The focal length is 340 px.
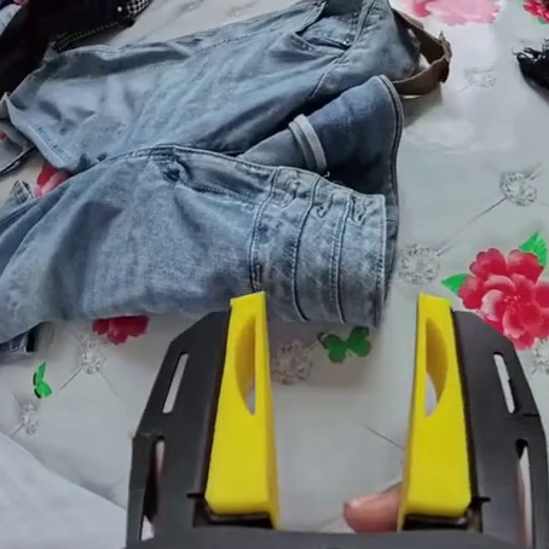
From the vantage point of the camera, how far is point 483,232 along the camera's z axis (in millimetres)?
270

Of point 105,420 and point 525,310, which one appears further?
point 105,420

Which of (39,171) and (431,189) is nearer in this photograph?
(431,189)

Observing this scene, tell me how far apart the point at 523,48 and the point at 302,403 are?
52.7 cm

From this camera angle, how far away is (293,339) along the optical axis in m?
0.282

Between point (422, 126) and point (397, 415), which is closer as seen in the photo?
point (397, 415)

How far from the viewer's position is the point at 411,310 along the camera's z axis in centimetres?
26.5

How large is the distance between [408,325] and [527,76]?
1.192ft

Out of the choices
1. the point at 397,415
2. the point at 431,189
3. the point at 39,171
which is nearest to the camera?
the point at 397,415

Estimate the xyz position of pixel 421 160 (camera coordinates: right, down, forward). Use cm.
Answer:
(14.4, -11.7, 31.1)

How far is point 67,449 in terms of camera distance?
315 millimetres

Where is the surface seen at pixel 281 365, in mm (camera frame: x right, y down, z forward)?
(5, 76, 277)

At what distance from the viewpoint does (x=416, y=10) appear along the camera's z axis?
0.399 meters

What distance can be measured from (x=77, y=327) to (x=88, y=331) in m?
0.021

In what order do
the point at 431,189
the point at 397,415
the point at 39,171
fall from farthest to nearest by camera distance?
the point at 39,171 > the point at 431,189 > the point at 397,415

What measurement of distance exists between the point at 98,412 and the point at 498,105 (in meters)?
0.553

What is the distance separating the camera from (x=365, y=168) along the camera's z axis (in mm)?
285

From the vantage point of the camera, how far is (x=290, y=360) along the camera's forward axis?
0.909ft

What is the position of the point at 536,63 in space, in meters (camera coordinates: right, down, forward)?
(0.310, -0.273, 0.297)

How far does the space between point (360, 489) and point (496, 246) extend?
0.240 m

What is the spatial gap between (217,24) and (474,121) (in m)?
0.452

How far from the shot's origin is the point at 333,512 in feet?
0.739

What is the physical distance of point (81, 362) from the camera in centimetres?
34.3
